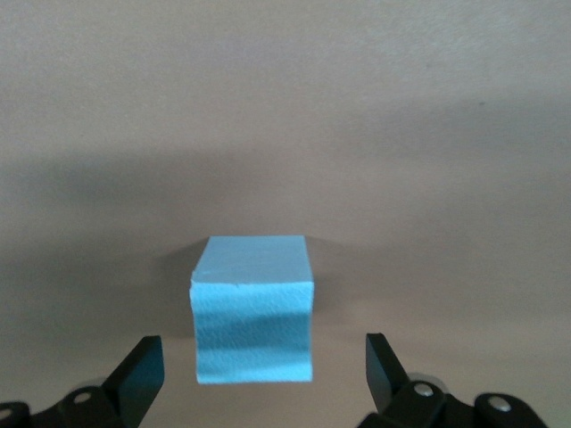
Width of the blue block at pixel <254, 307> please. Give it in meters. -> 0.05
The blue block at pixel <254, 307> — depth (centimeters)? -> 15
